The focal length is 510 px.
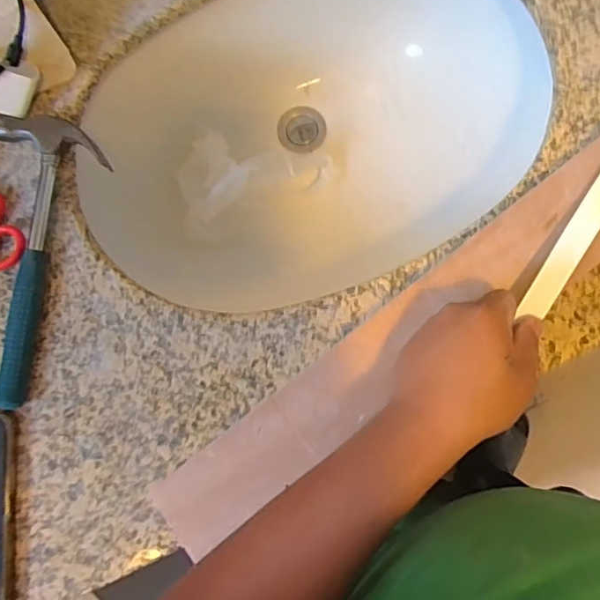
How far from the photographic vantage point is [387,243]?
0.589 m

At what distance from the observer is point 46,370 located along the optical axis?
0.462 meters

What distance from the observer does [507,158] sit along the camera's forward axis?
1.816 feet

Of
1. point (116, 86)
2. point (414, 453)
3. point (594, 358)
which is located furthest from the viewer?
point (594, 358)

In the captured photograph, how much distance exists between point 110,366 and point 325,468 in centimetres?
21.7

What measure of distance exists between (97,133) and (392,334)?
14.35 inches

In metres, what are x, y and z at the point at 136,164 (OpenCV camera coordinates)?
(-0.179, -0.153, 0.559)

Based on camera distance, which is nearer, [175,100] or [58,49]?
[58,49]

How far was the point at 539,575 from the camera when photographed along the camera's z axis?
270 mm

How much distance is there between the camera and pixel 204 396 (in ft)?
1.470

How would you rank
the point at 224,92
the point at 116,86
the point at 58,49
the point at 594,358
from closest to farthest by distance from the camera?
the point at 58,49
the point at 116,86
the point at 224,92
the point at 594,358

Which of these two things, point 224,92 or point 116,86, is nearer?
point 116,86

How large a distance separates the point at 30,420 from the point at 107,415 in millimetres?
65

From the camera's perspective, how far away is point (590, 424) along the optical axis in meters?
1.290

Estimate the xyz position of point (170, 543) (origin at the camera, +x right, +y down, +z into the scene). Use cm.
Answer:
(-10.3, 19.1, 44.4)

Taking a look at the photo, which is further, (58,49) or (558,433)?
(558,433)

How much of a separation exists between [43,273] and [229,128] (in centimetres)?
28.2

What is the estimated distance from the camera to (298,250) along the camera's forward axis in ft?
1.978

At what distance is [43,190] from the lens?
461 millimetres

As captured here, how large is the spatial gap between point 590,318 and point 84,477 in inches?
17.44

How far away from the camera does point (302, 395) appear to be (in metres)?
0.421

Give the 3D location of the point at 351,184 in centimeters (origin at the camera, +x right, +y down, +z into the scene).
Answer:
(6.5, -14.9, 62.8)

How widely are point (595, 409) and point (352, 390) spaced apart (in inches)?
44.58
